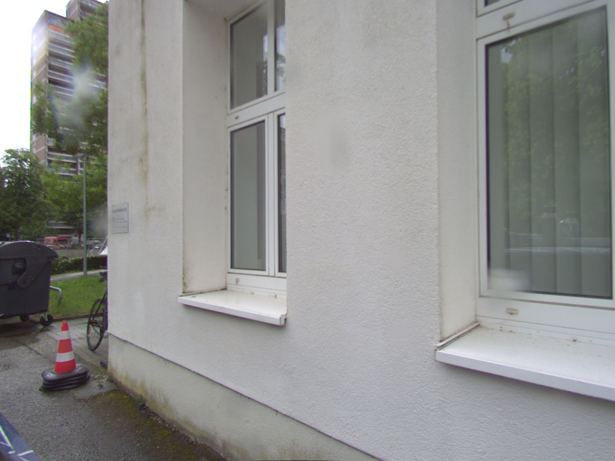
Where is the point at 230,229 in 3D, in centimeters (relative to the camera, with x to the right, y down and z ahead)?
(-64, -1, 315)

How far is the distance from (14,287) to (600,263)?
7383 mm

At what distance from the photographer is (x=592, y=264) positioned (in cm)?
193

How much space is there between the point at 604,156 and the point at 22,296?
754cm

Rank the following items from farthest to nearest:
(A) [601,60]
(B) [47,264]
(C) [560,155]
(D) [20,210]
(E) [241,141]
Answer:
(D) [20,210]
(B) [47,264]
(E) [241,141]
(A) [601,60]
(C) [560,155]

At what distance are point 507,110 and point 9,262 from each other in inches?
282

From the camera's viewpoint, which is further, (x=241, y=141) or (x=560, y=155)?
(x=241, y=141)

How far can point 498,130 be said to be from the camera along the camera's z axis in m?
1.63

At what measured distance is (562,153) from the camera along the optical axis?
1.89 metres

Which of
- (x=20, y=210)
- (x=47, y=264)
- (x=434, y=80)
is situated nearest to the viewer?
(x=434, y=80)

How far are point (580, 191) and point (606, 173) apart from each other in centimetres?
16

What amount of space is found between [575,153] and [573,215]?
1.05ft

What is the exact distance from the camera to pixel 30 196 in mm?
47618

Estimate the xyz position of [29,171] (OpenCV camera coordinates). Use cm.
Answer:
(-3333, -690, 4504)

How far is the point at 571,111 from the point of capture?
75.1 inches

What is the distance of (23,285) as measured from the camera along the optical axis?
605 cm

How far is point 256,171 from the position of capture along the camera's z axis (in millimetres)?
3531

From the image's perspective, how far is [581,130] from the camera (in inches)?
74.4

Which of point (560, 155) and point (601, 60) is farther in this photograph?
point (601, 60)

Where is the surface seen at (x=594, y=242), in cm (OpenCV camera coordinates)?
(133, 6, 182)

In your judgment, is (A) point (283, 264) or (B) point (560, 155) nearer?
(B) point (560, 155)

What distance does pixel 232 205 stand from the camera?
10.2 feet

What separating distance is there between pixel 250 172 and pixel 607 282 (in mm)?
2509
